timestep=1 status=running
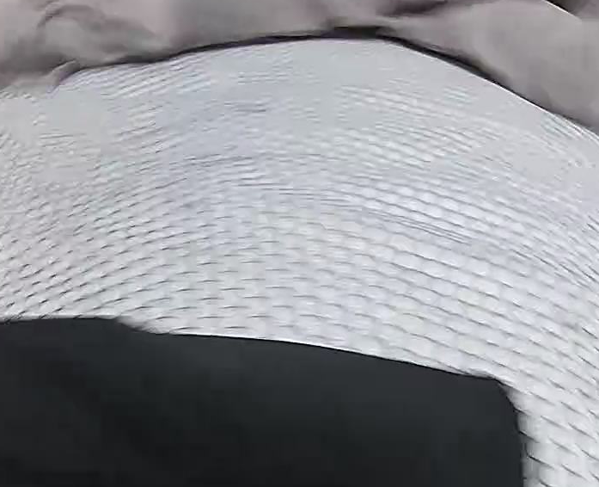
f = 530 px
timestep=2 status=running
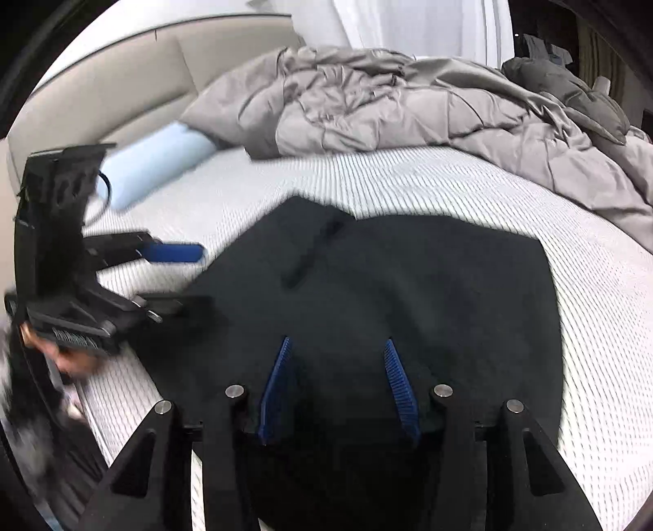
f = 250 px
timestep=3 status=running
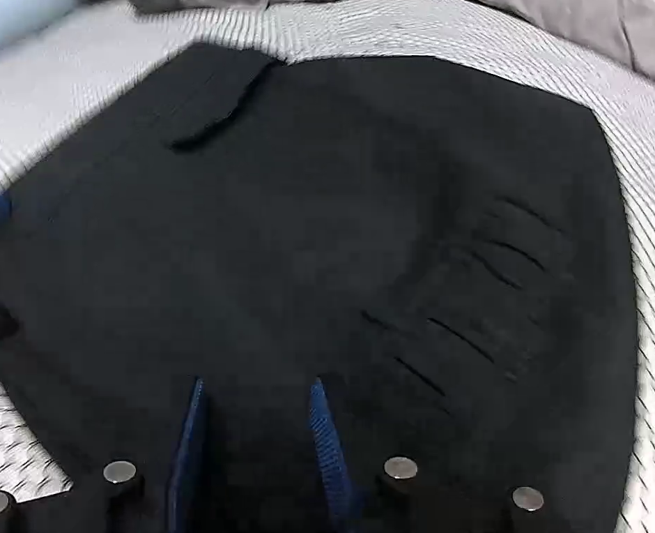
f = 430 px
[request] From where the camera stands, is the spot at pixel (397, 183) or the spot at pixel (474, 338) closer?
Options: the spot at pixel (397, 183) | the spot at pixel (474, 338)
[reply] the spot at pixel (474, 338)
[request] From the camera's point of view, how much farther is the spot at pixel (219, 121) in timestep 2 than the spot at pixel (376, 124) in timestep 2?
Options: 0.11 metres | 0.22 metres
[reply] 0.11 metres
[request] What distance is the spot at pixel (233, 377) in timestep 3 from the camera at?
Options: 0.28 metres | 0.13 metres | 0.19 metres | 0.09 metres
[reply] 0.13 metres
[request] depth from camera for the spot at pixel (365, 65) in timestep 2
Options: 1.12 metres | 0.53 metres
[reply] 0.53 metres
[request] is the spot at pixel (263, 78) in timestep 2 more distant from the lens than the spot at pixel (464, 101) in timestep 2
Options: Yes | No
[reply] Yes
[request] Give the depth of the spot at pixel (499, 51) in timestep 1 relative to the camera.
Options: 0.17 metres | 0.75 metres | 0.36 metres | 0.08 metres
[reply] 0.36 metres
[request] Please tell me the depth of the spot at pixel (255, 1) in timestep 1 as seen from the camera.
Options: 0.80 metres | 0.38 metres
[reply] 0.38 metres
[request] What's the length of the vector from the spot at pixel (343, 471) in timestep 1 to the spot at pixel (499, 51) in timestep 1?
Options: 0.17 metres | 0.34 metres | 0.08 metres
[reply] 0.34 metres
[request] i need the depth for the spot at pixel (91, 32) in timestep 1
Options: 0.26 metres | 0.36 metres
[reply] 0.36 metres
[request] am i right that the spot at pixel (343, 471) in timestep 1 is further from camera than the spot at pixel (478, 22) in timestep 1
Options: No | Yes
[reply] No
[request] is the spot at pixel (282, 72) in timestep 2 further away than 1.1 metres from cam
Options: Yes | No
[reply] No
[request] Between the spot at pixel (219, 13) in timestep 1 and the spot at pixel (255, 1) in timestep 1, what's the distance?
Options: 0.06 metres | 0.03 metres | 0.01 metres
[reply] 0.03 metres
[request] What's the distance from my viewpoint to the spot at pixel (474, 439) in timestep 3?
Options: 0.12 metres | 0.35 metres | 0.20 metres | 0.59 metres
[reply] 0.12 metres
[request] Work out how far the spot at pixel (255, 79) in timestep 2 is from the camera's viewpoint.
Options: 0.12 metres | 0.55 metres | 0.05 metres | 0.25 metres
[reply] 0.55 metres
